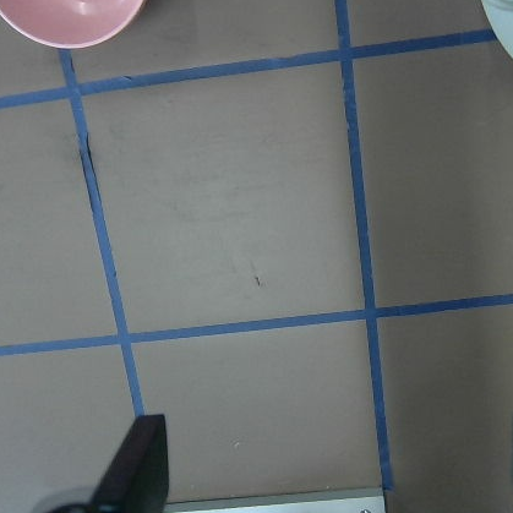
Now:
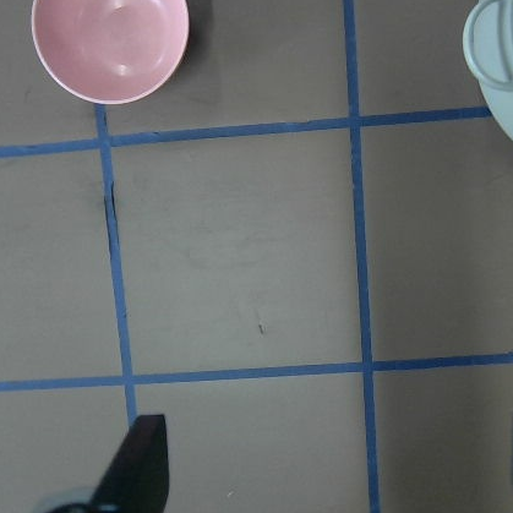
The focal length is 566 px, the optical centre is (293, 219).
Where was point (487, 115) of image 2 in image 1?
[492, 39]
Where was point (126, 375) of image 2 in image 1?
[122, 334]
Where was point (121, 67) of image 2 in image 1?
[82, 5]
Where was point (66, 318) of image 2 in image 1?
[53, 281]
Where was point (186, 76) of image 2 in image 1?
[157, 12]
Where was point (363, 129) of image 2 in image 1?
[354, 61]
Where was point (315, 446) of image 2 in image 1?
[319, 394]
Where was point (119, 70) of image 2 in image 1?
[80, 8]
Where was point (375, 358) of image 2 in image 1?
[378, 304]
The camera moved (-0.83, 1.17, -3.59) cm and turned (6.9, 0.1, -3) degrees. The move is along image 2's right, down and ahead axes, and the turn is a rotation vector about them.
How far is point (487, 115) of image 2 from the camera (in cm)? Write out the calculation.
In image 1: (492, 39)
Lens distortion: small
Corrected for the turn = (492, 39) rotated by (-6.9, -0.1, 3) degrees = (492, 122)
Shift in y = 122 - 115 = 7 px, too small to triangulate
Depth ≈ 52.6 cm
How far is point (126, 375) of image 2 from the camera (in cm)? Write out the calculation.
In image 1: (122, 334)
Lens distortion: small
Corrected for the turn = (122, 334) rotated by (-6.9, -0.1, 3) degrees = (108, 398)
Shift in y = 398 - 375 = 23 px
Pixels from centre = 398 - 219 = 179 px
Depth = (focal length × move down - pixels from centre × move ahead) / shift = (566 × 1.17 - 179 × (-3.59)) / 23 = (662.22 - (-642.61)) / 23 = 1304.83 / 23 = 56.7 cm
